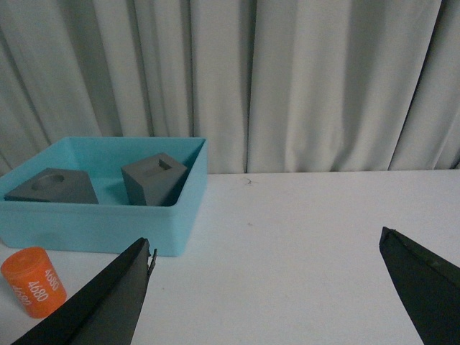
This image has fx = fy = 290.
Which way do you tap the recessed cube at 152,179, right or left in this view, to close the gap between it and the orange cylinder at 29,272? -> left
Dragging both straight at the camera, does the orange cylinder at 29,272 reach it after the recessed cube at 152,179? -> no
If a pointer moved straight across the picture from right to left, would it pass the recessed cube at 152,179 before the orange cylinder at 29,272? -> yes
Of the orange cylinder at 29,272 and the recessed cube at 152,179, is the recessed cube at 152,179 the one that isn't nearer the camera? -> yes
